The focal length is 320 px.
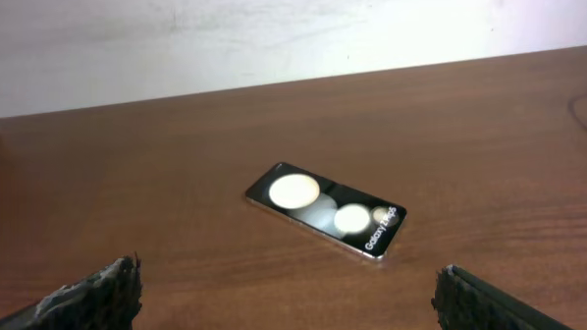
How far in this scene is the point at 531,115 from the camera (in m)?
0.438

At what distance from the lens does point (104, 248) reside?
1.076 feet

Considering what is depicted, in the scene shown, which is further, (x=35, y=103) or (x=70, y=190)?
(x=35, y=103)

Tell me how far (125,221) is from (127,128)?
23.4 cm

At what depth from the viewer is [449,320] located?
0.092 m

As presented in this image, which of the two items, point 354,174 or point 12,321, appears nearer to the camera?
point 12,321

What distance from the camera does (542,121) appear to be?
1.394 ft

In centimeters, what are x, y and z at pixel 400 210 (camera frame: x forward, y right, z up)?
(31.7, 10.7, -4.6)

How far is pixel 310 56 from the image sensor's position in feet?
1.926

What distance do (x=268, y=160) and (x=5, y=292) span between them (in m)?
0.297

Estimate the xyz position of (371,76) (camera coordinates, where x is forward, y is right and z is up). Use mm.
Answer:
(594, 145, 165)

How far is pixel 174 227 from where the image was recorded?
1.121ft

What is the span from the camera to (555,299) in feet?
0.785

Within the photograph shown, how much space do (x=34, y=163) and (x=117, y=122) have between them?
135 mm

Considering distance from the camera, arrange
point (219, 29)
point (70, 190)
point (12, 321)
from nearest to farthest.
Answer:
point (12, 321), point (70, 190), point (219, 29)

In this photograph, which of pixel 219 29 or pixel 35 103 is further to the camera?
pixel 35 103

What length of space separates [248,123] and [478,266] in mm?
362

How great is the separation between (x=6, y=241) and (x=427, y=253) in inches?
17.53

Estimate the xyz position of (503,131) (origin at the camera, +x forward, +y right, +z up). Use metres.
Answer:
(0.416, 0.276, 0.045)

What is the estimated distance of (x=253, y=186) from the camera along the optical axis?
0.371m

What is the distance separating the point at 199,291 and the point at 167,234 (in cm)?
8.5

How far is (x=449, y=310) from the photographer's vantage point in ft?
0.303

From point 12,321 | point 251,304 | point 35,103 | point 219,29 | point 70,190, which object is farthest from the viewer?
point 35,103
